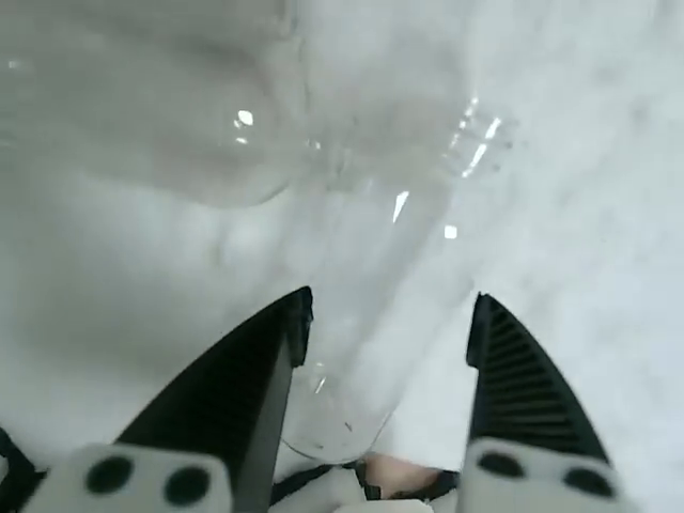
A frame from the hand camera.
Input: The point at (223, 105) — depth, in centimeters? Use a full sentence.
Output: Looking through the camera, the point at (223, 105) is about 14.1 centimeters away.
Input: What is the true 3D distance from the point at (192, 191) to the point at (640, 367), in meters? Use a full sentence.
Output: The straight-line distance between the point at (192, 191) and the point at (640, 367) is 0.173 meters.
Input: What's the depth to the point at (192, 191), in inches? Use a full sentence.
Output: The z-distance from the camera to the point at (192, 191) is 6.1 inches.
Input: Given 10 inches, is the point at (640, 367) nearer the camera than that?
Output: yes
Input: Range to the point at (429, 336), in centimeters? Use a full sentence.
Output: Seen from the camera, the point at (429, 336) lies at a depth of 18.1 centimeters.
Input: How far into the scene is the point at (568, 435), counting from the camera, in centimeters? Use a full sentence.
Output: The point at (568, 435) lies at roughly 8.4 centimeters from the camera.
